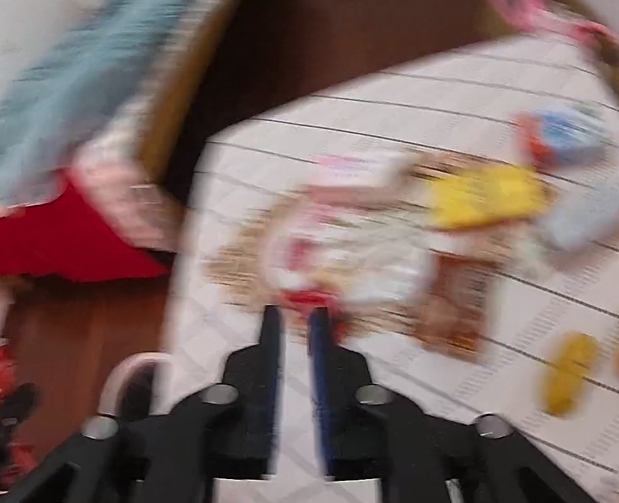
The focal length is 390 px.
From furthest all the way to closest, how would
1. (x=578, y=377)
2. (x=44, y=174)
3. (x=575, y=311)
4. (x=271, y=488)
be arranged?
(x=44, y=174) > (x=271, y=488) > (x=575, y=311) > (x=578, y=377)

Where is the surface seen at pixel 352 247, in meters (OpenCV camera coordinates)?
(0.044, -0.004, 0.393)

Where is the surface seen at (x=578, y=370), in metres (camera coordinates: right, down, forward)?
(0.195, 0.090, 0.224)

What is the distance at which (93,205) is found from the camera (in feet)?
2.796

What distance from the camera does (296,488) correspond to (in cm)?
29.7

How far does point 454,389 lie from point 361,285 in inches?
5.27

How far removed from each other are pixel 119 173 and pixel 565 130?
0.817 meters

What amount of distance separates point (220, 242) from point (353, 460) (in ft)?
1.425

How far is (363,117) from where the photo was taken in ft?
1.569

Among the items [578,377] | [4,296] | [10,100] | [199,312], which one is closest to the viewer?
[578,377]

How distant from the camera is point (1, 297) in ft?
5.192

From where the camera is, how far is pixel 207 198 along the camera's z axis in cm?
54.2

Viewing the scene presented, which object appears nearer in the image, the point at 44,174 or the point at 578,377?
the point at 578,377

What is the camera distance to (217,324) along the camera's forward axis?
0.423m

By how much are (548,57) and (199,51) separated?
1.064 meters

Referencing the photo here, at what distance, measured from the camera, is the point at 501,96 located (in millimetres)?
392

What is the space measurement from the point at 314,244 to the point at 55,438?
4.321 ft

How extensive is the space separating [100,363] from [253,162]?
39.45 inches

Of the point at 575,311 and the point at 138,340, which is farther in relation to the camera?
the point at 138,340

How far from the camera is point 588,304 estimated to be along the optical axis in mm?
258

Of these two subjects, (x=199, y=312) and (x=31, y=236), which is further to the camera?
(x=31, y=236)

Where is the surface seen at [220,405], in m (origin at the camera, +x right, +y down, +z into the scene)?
(-0.019, 0.033, 0.078)

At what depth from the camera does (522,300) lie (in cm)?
28.9
